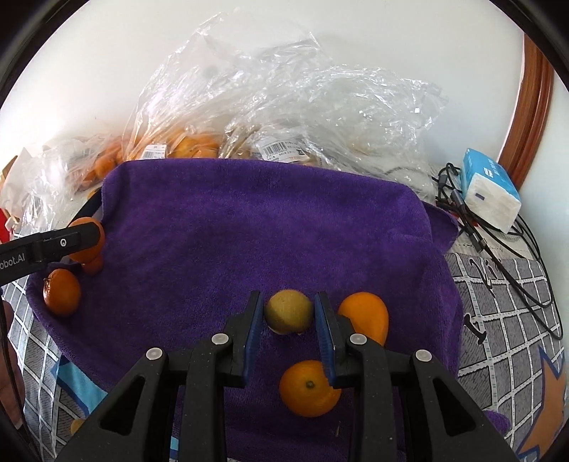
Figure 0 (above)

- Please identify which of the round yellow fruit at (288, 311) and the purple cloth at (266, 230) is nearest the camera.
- the round yellow fruit
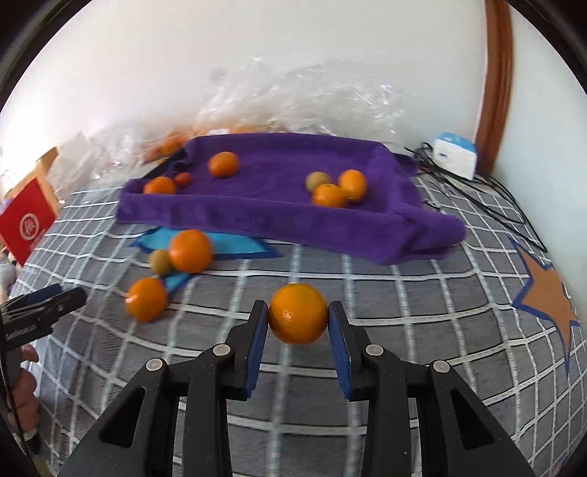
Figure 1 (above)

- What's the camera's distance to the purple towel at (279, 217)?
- approximately 19.2 cm
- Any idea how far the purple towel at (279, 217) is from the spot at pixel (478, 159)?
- approximately 57.4 cm
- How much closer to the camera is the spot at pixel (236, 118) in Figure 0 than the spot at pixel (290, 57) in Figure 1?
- 10.1 cm
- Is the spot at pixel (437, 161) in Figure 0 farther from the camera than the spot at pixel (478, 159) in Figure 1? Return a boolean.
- false
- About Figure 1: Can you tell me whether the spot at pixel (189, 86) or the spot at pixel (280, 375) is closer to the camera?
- the spot at pixel (280, 375)
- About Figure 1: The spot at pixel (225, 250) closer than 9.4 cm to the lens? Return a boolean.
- false
